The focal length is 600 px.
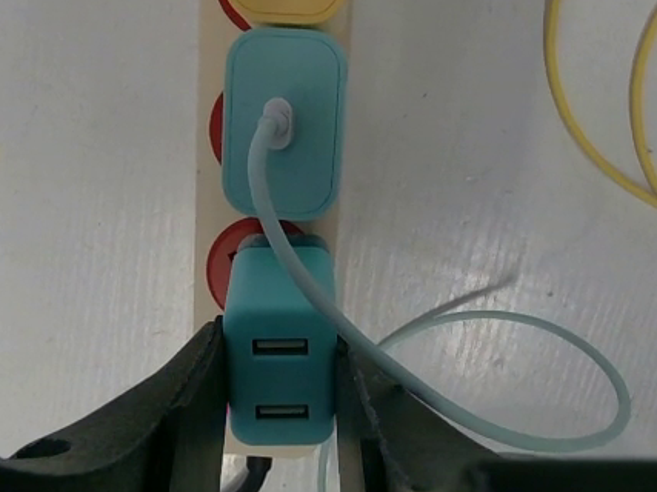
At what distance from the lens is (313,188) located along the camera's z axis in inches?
5.56

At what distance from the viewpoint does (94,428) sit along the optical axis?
82 mm

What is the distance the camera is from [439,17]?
0.208 meters

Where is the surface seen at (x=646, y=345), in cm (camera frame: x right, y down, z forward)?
(12.0, 3.8, 22.9)

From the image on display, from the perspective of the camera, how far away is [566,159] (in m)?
0.216

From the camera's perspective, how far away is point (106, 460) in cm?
6.4

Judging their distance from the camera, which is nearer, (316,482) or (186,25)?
(186,25)

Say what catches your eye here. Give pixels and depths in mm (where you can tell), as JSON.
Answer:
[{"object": "beige power strip", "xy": [214, 82]}, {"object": "teal two-port USB charger", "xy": [280, 360], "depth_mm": 139}]

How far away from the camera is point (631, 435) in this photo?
23.6 centimetres

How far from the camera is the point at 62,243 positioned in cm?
22.3

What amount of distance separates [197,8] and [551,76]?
123 millimetres

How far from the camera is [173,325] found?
229 mm

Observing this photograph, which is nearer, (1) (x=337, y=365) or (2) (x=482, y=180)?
(1) (x=337, y=365)

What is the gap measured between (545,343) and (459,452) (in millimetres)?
168

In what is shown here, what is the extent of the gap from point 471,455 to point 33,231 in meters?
0.200

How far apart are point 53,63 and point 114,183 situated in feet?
0.153

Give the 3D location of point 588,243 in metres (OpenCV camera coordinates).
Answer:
(0.095, -0.001, 0.222)
